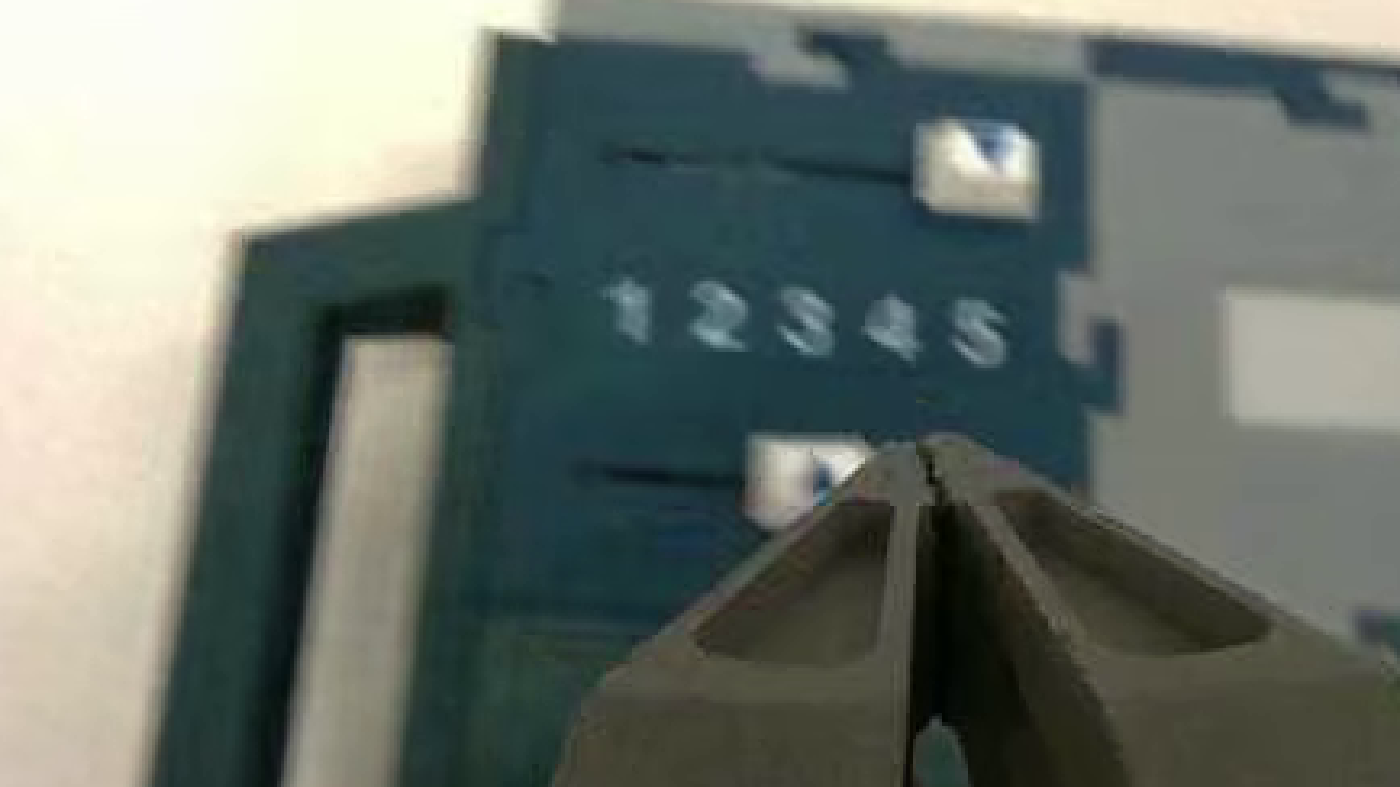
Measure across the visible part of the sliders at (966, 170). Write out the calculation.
True size ≈ 2.1 cm
Edge pixels: (914, 170), (1040, 170)
Size in pixels = 1040 − 914 = 126 px
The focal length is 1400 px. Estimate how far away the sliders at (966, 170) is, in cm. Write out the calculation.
Depth = focal length × true size / size in pixels = 1400 × 2.1 / 126 = 23.3 cm
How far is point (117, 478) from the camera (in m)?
0.306
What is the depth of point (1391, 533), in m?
0.240
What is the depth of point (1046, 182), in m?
0.251
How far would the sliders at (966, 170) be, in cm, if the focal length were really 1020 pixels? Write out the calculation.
Depth = focal length × true size / size in pixels = 1020 × 2.1 / 126 = 17.0 cm
